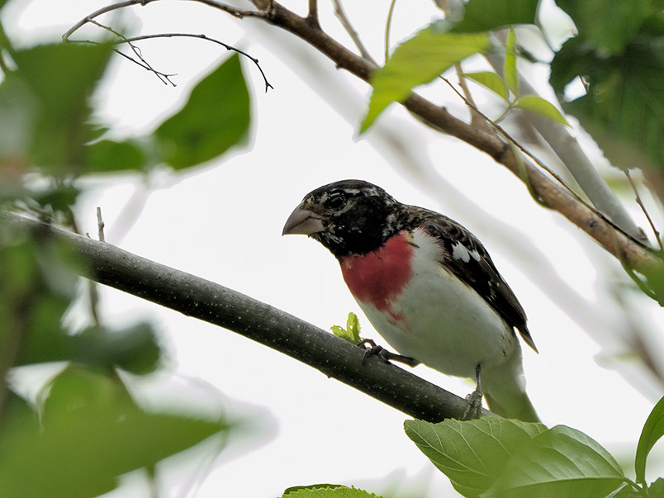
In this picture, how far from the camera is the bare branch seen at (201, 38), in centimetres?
Somewhere near 62 centimetres.
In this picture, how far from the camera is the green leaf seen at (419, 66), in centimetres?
Somewhere near 51 centimetres.
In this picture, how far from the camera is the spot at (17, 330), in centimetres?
Somewhere near 37 centimetres.
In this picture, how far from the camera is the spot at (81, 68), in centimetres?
Somewhere near 37 centimetres.
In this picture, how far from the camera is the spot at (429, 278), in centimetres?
Somewhere near 92 centimetres.
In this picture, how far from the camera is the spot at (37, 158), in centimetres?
Somewhere near 39 centimetres.
